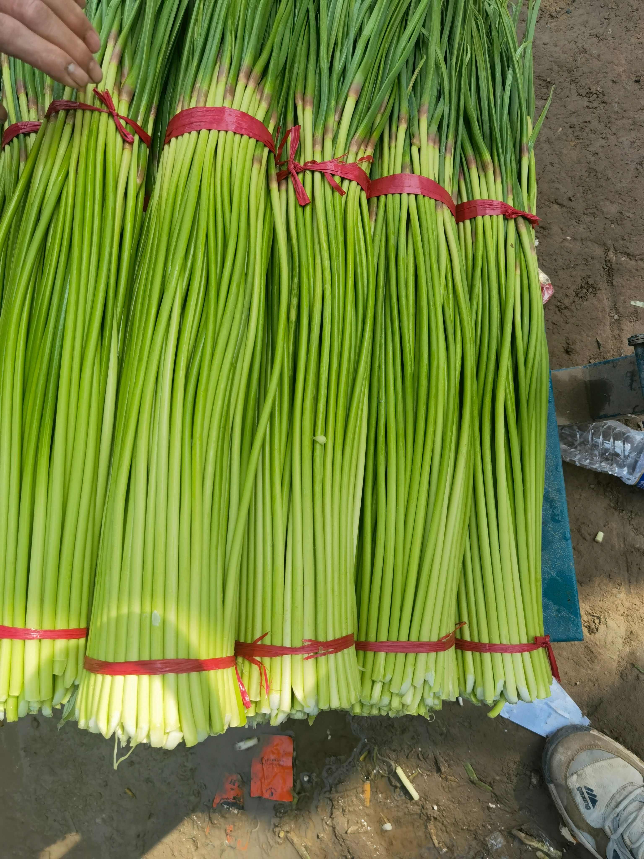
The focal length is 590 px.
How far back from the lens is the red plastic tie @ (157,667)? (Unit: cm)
40.0 cm
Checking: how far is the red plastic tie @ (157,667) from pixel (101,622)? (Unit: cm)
4.9 cm
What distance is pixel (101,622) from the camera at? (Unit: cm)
40.7 cm
